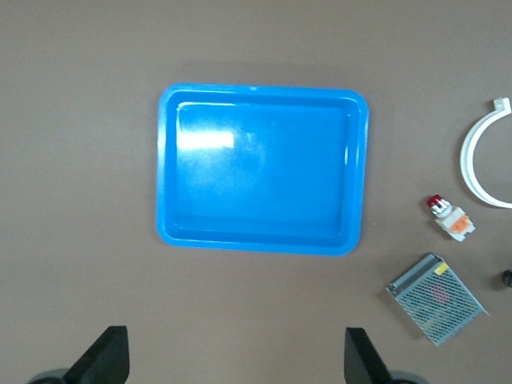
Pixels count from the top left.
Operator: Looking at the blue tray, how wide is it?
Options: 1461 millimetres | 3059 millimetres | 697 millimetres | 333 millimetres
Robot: 333 millimetres
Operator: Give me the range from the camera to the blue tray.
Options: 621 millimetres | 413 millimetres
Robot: 621 millimetres
